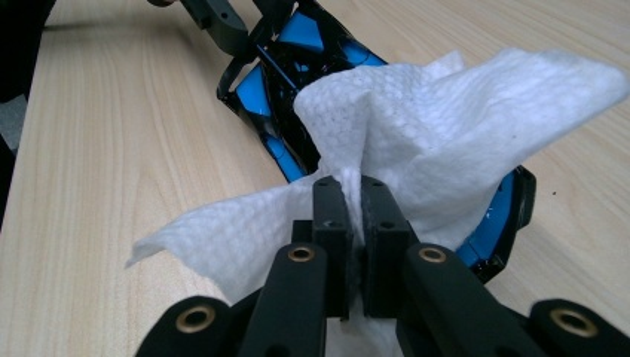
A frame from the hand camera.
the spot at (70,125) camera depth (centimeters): 20.2
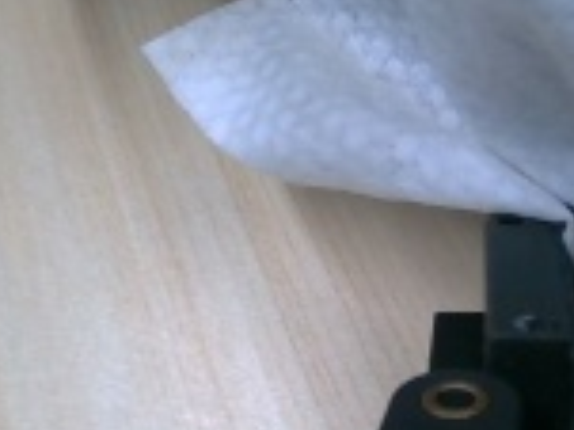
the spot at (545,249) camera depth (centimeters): 8.3
